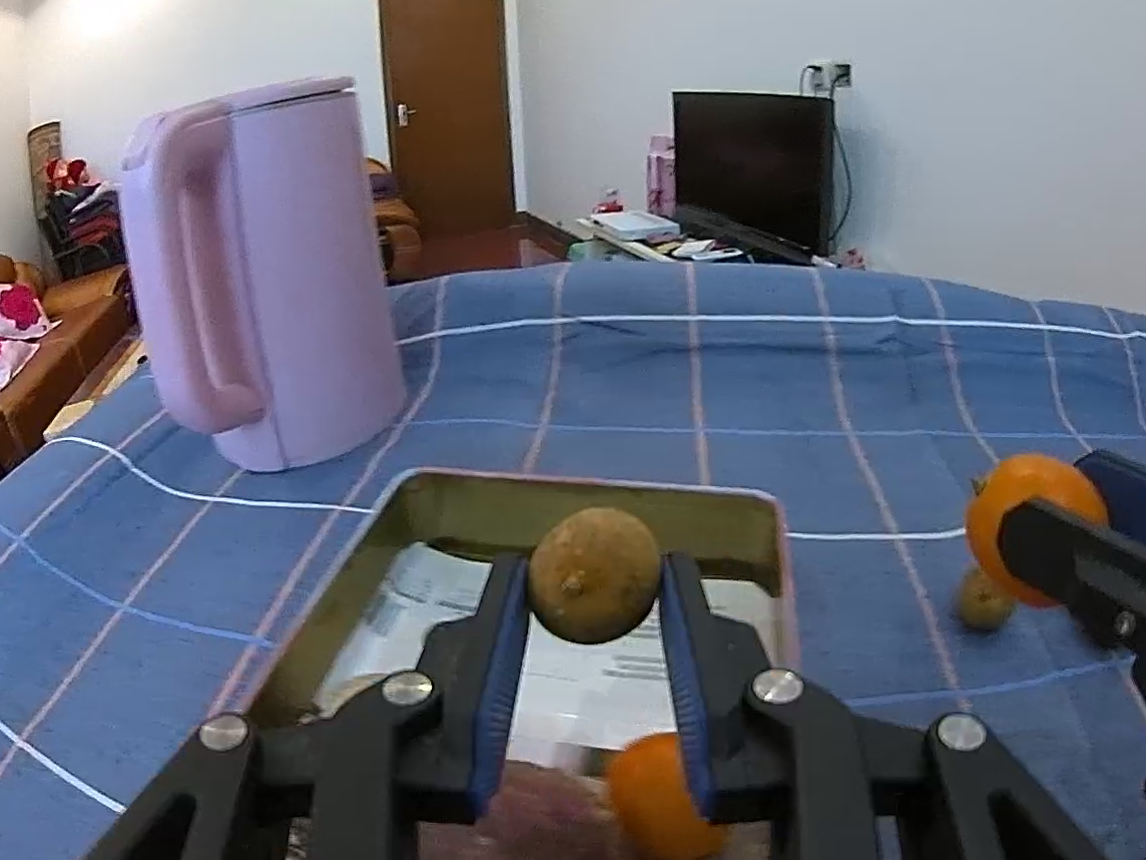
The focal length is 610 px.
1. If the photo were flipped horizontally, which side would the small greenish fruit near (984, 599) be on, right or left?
Left
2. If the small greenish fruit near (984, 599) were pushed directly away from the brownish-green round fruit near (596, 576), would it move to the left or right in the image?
Right
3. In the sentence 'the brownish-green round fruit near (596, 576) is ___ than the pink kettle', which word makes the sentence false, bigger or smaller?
Bigger
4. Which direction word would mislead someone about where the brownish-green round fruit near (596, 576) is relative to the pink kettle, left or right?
Left
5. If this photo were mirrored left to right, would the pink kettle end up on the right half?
Yes
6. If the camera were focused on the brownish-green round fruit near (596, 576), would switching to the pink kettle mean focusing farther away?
Yes
